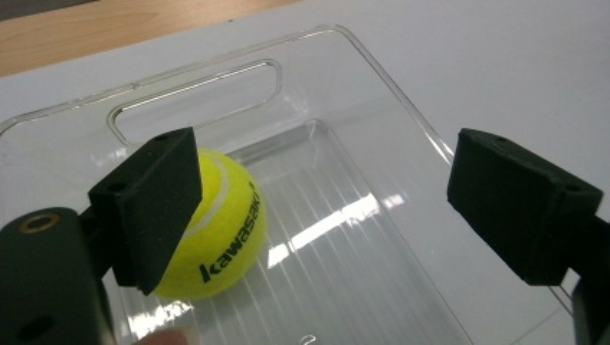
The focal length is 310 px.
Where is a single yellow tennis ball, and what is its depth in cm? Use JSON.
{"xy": [217, 224], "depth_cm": 11.7}
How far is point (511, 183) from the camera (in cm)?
7.6
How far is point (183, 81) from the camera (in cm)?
23.0
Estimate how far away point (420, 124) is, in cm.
22.7
